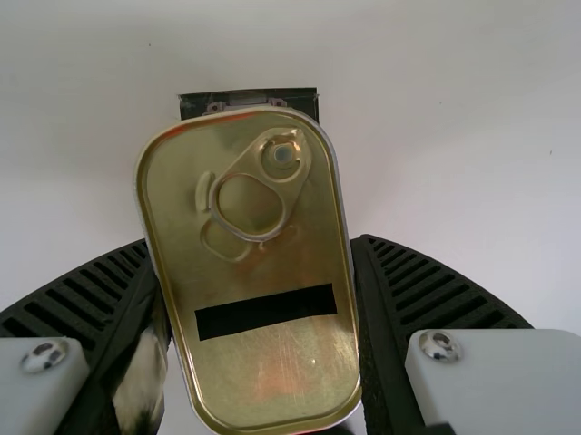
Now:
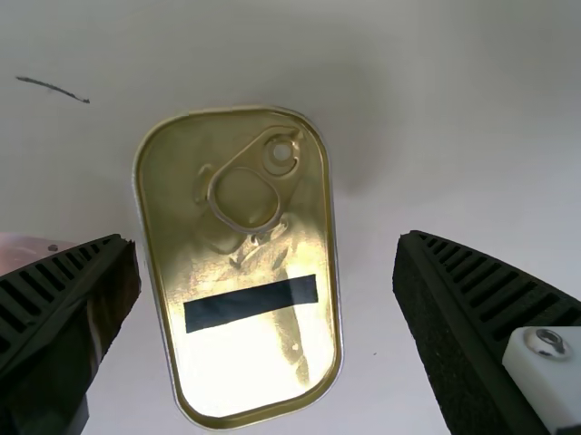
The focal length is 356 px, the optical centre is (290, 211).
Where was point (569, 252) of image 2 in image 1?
out of view
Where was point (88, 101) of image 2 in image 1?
out of view
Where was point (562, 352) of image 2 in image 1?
on the gripper
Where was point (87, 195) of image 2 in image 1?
[299, 49]
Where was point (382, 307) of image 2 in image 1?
[541, 107]
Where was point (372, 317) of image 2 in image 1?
[534, 118]
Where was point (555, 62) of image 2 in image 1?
out of view
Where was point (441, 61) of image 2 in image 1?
out of view
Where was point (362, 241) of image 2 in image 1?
[512, 48]
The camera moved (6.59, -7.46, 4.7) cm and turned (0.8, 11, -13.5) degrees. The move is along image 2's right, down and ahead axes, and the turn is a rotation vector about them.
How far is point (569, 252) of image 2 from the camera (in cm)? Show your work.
In image 1: out of view, so can't triangulate
Depth: about 20.5 cm
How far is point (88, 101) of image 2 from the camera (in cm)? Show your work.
In image 1: out of view, so can't triangulate
Depth: about 12.6 cm
